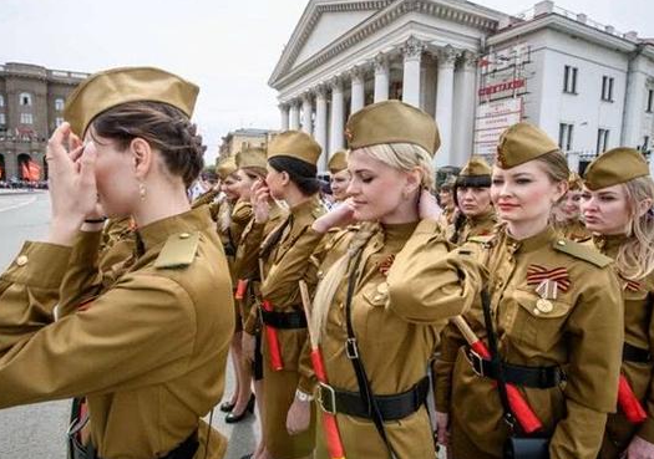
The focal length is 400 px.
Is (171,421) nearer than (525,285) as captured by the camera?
Yes

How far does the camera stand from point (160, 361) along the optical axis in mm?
1202

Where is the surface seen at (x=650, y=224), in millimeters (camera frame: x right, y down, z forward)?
(2029, -34, 2505)

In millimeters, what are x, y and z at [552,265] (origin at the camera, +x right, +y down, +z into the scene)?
(1153, 182, 2054)

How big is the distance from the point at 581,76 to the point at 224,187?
99.6ft

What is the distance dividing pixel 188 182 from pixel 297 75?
45.2 meters

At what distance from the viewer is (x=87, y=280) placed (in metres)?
1.69

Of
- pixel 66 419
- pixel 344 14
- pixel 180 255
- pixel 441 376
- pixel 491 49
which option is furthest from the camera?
pixel 344 14

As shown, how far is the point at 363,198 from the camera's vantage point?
1777 millimetres

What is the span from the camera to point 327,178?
2508cm

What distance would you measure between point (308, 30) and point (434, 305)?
4398 cm

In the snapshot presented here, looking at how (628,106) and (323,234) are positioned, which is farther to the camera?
(628,106)

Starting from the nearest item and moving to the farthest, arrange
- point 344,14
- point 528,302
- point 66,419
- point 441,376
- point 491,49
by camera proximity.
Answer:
point 528,302, point 441,376, point 66,419, point 491,49, point 344,14

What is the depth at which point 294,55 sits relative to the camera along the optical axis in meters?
44.6

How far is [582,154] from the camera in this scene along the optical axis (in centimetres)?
2235

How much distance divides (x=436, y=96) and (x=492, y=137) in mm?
6170

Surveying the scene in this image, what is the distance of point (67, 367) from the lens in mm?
1092

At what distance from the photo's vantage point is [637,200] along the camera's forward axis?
247 cm

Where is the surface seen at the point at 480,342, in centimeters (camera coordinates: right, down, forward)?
(79, 58, 208)

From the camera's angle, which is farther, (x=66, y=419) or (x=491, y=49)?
(x=491, y=49)

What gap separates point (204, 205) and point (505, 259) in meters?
1.69

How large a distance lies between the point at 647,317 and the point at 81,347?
2.84m

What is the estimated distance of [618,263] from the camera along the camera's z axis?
2.43 m
